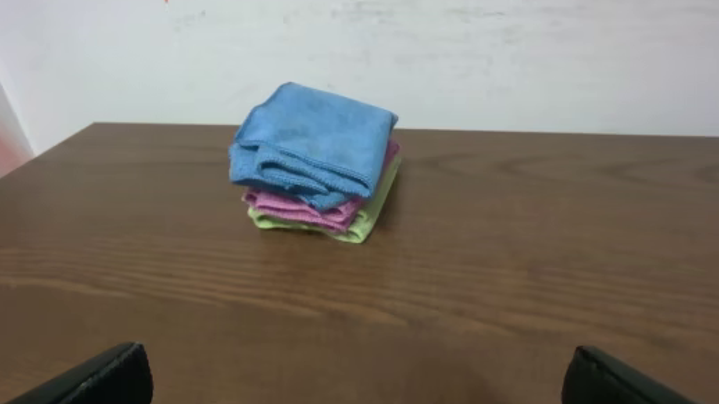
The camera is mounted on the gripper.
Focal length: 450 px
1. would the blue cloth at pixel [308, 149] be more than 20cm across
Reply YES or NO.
NO.
